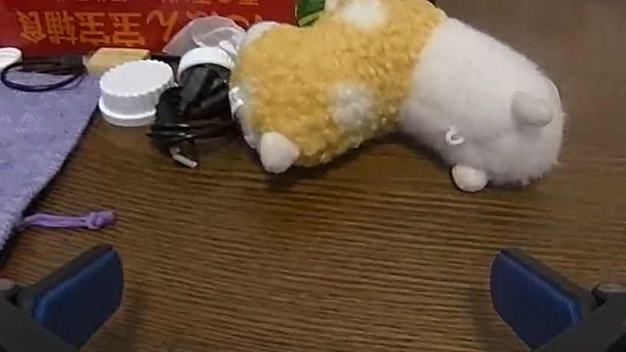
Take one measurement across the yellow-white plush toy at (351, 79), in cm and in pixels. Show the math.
Real size ~ 12.9 cm
Opposite edges: (234, 68), (559, 99)
Size in the image = sqrt((559 - 234)**2 + (99 - 68)**2) = 326 px
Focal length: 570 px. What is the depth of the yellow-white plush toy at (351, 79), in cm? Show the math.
Distance from the camera = focal length * real size / size in the image = 570 * 12.9 / 326 = 22.6 cm
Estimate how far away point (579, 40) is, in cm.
36.3
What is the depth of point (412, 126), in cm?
23.5
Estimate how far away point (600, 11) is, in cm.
42.0
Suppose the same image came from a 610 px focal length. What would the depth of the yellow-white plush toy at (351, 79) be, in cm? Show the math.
Distance from the camera = focal length * real size / size in the image = 610 * 12.9 / 326 = 24.1 cm
